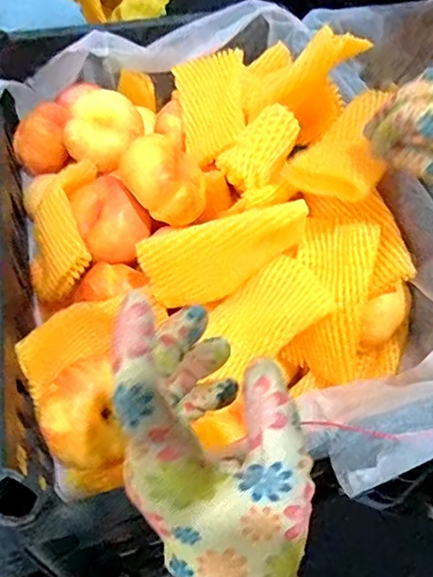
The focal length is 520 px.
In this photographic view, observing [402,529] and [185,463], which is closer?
[185,463]

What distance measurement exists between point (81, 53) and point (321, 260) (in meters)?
0.328

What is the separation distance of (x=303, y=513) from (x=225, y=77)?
16.23 inches

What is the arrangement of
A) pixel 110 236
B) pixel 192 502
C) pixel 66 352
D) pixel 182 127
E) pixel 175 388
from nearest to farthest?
pixel 192 502
pixel 175 388
pixel 66 352
pixel 110 236
pixel 182 127

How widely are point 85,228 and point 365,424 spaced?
0.269m

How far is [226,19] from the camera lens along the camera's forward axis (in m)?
0.570

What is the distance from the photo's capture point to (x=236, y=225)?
0.381 meters

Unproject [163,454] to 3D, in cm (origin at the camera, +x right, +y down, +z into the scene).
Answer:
(-2.1, 6.4, 20.3)

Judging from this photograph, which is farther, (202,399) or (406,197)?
(406,197)

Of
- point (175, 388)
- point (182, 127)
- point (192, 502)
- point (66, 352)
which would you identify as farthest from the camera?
point (182, 127)

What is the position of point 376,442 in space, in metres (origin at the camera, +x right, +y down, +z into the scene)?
(0.091, 0.087, 0.296)

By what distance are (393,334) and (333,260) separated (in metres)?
0.086

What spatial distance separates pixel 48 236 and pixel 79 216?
0.106 feet

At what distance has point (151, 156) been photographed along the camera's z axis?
1.362ft

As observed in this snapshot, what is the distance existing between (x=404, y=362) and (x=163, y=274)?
0.684ft

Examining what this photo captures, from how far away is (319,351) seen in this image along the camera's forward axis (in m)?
0.417

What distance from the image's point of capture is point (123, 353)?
0.209 m

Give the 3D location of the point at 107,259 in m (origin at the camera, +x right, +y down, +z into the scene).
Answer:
(-0.091, -0.024, 0.435)

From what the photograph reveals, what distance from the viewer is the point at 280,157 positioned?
417 mm

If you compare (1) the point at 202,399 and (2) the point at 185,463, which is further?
(1) the point at 202,399

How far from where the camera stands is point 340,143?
41.7 centimetres

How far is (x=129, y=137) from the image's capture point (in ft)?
1.666

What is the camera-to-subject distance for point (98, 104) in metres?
0.502
